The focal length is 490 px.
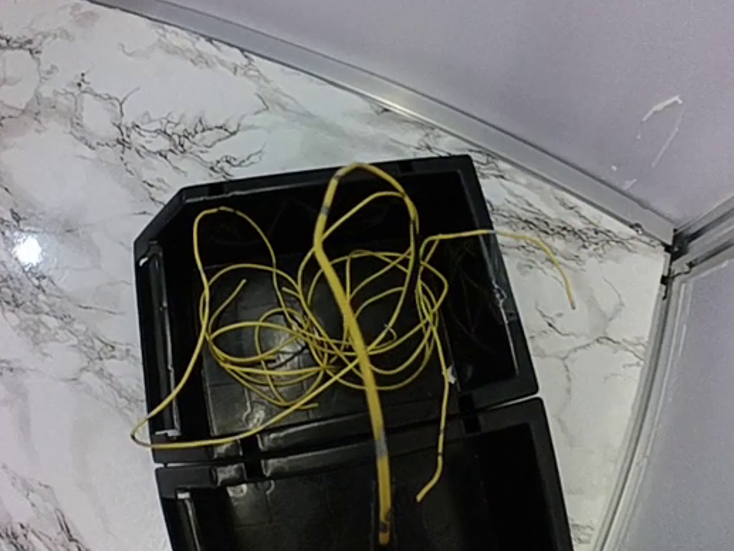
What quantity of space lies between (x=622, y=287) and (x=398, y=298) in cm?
16.2

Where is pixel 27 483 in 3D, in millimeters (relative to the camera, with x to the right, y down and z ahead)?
(-201, 125, 225)

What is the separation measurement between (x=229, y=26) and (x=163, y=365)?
27.3 centimetres

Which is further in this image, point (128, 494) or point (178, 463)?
point (128, 494)

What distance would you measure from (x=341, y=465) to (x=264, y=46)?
30.4 cm

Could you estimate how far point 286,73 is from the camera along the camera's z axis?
33.3cm

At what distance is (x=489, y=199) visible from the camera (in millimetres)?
317

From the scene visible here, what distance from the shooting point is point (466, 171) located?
22.9cm

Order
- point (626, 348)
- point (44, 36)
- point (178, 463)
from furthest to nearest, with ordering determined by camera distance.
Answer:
point (44, 36)
point (626, 348)
point (178, 463)

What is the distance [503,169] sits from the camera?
32.7 centimetres

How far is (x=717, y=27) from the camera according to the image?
19.5 centimetres

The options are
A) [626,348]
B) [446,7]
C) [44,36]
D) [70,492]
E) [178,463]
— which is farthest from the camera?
[44,36]

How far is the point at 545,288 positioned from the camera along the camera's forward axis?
30.2 cm

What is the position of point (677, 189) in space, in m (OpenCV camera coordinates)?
(0.236, -0.063, 0.316)

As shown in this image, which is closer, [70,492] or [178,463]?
[178,463]

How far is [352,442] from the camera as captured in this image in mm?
184

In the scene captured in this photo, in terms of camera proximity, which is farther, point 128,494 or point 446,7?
point 446,7

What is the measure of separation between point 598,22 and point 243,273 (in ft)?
0.83

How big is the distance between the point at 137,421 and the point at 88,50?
29.0 cm

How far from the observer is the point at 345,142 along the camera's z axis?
1.045ft

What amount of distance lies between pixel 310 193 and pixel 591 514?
25.1 cm

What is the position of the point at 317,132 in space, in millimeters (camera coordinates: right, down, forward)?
(-34, -96, 319)

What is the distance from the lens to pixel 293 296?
10.86 inches
